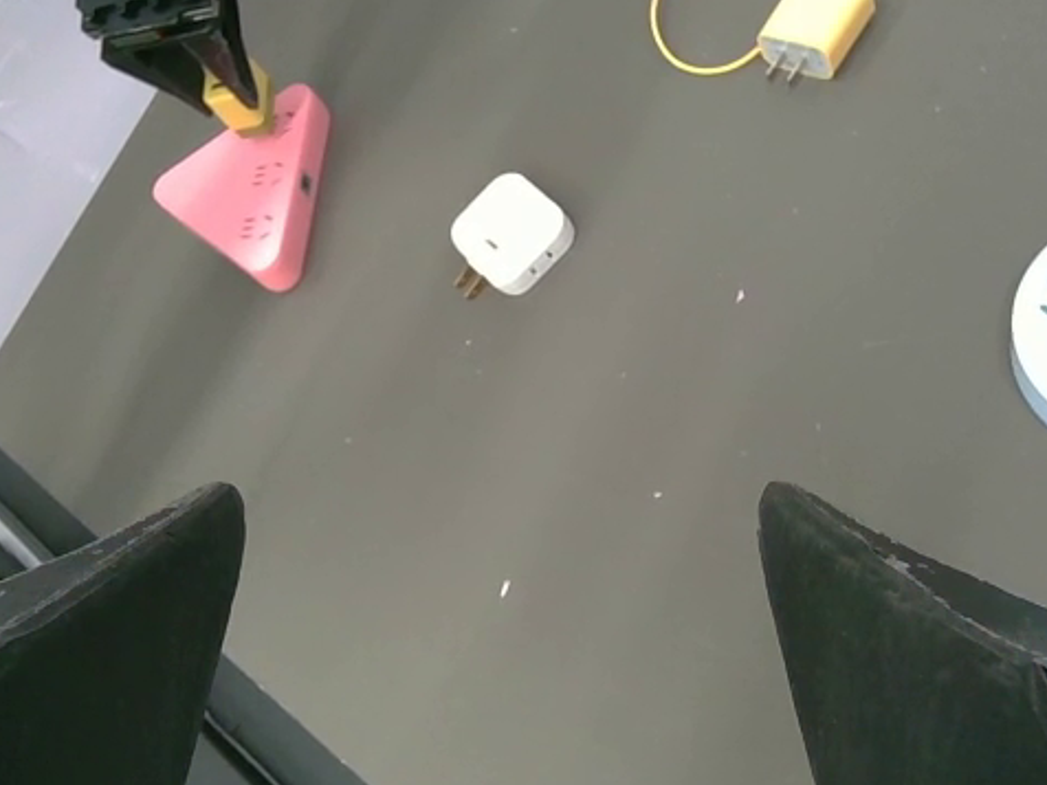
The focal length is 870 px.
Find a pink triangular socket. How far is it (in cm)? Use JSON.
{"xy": [245, 190], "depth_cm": 58.1}
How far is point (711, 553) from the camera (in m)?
0.389
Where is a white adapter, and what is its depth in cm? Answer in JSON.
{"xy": [513, 231], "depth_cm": 48.8}
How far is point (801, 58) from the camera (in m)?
0.443
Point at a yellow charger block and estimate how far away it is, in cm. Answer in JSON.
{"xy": [821, 14], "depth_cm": 43.3}
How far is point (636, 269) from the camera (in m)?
0.460
